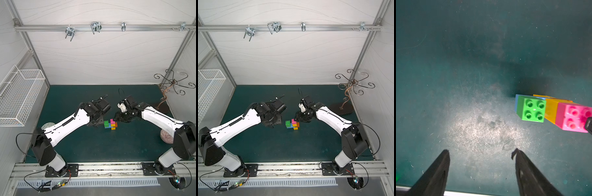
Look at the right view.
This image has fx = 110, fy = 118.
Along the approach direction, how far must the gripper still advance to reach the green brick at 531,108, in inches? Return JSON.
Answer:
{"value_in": 3.7}
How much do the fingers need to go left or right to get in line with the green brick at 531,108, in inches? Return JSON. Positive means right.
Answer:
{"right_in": 3.2}
